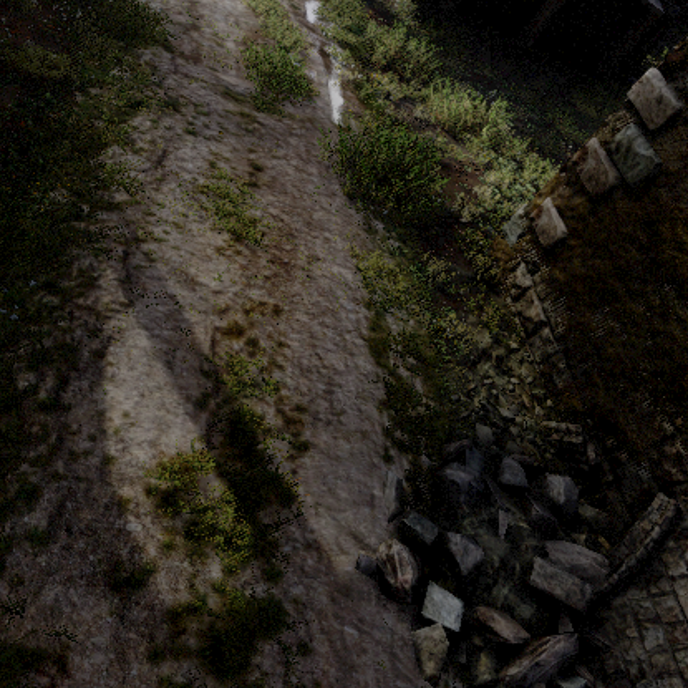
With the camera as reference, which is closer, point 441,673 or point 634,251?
point 441,673

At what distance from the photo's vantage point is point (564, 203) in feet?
22.3

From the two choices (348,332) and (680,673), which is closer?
(680,673)

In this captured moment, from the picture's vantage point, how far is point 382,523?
466 cm

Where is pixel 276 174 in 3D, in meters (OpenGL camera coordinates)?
(-0.95, 2.33, -7.02)

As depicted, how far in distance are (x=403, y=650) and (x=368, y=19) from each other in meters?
13.2

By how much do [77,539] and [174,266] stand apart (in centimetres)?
279

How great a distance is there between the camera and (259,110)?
25.6 ft

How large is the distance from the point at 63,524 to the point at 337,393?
2.59m

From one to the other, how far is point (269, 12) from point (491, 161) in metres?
5.17

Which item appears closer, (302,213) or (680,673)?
(680,673)

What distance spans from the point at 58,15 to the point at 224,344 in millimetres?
6387

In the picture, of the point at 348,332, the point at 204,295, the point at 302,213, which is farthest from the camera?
the point at 302,213

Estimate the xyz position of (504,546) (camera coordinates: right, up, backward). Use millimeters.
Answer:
(1346, -1709, -4874)

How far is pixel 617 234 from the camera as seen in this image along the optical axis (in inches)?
239

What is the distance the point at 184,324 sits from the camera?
4994 mm

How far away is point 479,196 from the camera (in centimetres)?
898

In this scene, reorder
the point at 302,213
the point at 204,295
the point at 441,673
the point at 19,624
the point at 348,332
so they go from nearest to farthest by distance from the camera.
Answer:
the point at 19,624 → the point at 441,673 → the point at 204,295 → the point at 348,332 → the point at 302,213

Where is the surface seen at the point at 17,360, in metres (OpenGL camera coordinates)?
(-2.70, -0.13, -4.15)

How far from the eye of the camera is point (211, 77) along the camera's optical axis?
7.79 metres

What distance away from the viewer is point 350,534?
449 cm

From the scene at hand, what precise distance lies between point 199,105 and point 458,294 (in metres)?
4.54

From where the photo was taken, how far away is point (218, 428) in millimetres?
4512
